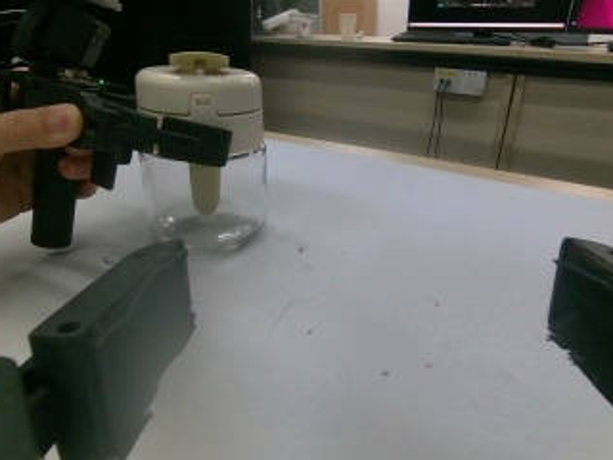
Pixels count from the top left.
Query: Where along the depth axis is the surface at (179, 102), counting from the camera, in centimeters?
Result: 24.8 cm
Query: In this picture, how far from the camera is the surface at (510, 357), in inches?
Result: 7.9 in
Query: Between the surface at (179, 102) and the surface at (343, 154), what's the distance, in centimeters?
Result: 27.8 cm
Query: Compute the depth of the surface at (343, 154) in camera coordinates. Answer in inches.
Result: 19.6 in
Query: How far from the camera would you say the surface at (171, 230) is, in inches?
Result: 11.1 in
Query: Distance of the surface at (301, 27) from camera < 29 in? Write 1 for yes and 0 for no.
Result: 0
